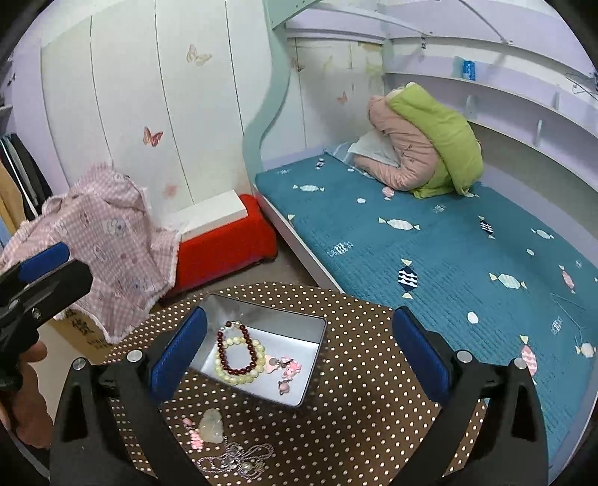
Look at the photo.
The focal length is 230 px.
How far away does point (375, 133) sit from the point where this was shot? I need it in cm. 114.2 cm
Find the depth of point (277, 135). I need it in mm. 1322 mm
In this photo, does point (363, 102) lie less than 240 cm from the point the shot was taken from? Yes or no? Yes
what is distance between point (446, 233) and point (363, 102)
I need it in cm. 117.6 cm
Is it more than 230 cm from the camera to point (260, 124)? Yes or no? No
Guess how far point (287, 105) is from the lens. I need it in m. 1.238 m
